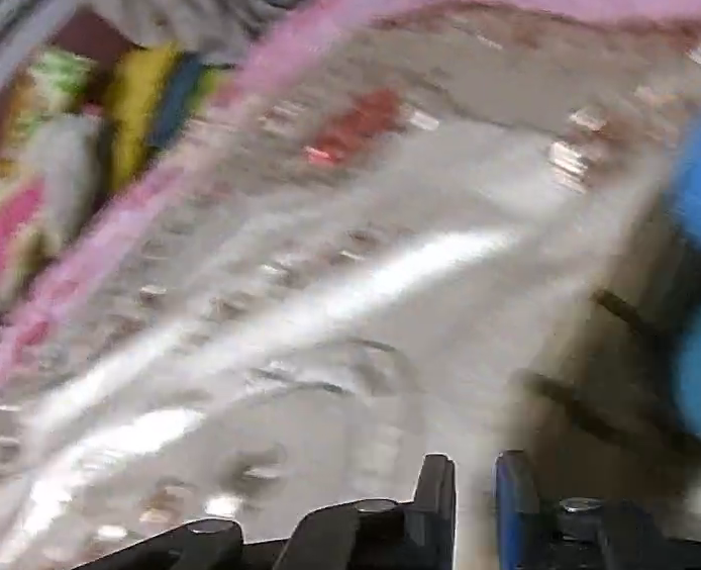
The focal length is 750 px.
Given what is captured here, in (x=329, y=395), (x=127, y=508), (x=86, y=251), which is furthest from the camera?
(x=86, y=251)

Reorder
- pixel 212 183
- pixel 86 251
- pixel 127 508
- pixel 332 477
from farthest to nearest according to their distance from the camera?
pixel 86 251
pixel 212 183
pixel 127 508
pixel 332 477

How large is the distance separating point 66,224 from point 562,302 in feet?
4.631

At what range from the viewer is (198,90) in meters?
1.675

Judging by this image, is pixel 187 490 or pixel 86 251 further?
pixel 86 251

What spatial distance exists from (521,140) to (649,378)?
0.903 feet

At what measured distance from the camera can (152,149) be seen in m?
1.641

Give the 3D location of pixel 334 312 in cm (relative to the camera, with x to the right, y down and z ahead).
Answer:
(-0.9, 1.6, 42.5)

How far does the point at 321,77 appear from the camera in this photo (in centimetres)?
76.7

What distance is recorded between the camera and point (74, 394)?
23.94 inches

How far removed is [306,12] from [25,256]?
2.780 feet

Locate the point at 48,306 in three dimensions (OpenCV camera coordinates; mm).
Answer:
(-406, 28, 956)

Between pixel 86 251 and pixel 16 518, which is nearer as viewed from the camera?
pixel 16 518

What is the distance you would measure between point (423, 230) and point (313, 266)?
0.091 m

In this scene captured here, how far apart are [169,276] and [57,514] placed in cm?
24.1

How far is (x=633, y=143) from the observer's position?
34.3cm

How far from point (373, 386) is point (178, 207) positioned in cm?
49.6

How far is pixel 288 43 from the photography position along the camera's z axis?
3.355ft

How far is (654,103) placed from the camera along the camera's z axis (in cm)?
35.2

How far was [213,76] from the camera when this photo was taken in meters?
1.682

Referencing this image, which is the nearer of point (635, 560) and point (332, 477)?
point (635, 560)

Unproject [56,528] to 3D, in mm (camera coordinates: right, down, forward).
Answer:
(-210, 165, 480)

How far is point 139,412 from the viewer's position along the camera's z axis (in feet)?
1.666
